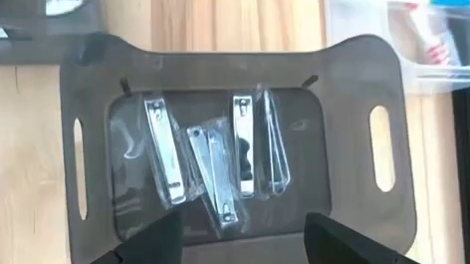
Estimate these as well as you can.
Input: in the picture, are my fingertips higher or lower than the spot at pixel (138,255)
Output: Higher
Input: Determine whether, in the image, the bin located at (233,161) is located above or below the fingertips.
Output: Above
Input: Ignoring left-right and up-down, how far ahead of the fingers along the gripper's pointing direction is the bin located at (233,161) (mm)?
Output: 145
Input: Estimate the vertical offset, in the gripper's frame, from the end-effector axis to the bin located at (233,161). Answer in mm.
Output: down 29
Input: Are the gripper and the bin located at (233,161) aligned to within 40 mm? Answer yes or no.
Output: Yes
